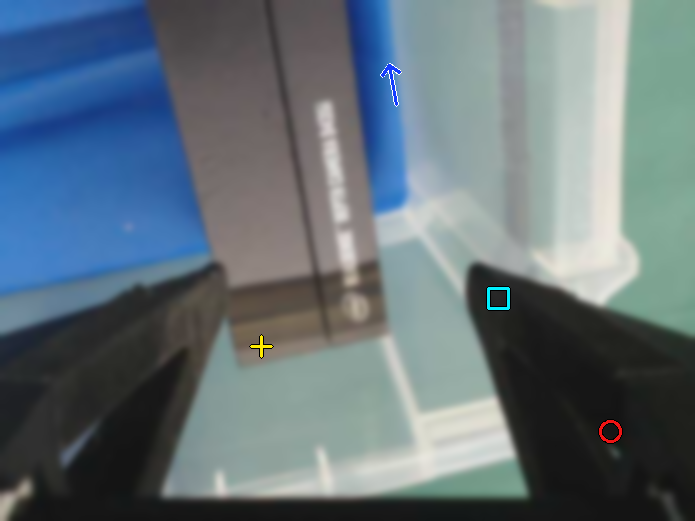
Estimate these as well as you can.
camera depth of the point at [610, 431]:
9.5 cm
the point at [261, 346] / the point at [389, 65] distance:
12.5 cm
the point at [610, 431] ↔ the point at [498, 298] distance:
5.0 cm
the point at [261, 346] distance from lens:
22.7 cm
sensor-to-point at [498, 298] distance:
14.3 cm
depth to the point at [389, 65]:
27.9 cm
